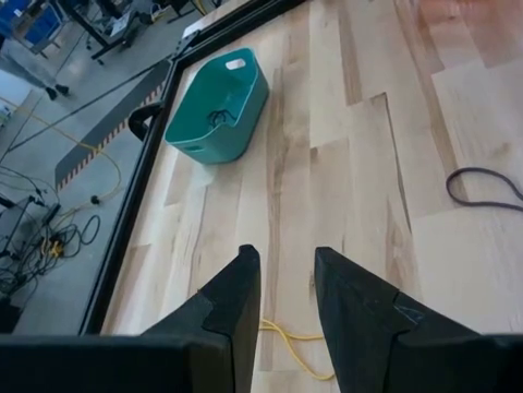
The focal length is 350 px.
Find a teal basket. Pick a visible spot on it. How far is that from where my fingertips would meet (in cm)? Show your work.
Where the fingertips would meet: at (288, 261), depth ≈ 11.0 cm
Teal basket: at (224, 98), depth ≈ 52.8 cm
Ahead = object depth - fingertip depth = 52.8 - 11.0 = 41.8 cm
Right of the fingertips ≈ -5.6 cm
Down from the fingertips ≈ -17.0 cm
Distance = √(ahead² + right² + down²) = √(41.8² + (-5.6)² + (-17.0)²) = 45.5 cm
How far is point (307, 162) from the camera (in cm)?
37.7
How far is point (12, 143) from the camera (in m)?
4.726
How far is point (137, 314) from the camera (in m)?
0.397
